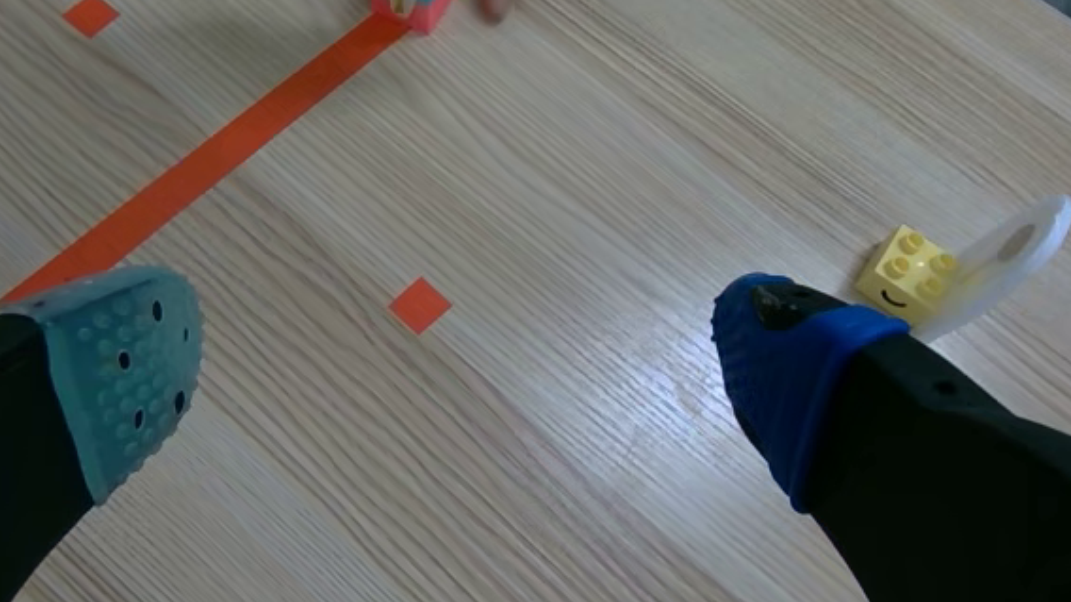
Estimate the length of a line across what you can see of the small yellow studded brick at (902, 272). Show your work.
Actual size ~ 3.5 cm
Opposite edges: (875, 254), (941, 298)
Size in pixels = sqrt((941 - 875)**2 + (298 - 254)**2) = 79 px
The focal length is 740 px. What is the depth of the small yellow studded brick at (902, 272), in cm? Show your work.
Distance = focal length * actual size / size in pixels = 740 * 3.5 / 79 = 32.8 cm
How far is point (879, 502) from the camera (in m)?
0.087
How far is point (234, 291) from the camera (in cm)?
31.2
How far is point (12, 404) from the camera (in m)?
0.084
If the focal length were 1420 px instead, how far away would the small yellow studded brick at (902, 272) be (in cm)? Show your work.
Distance = focal length * actual size / size in pixels = 1420 * 3.5 / 79 = 62.9 cm
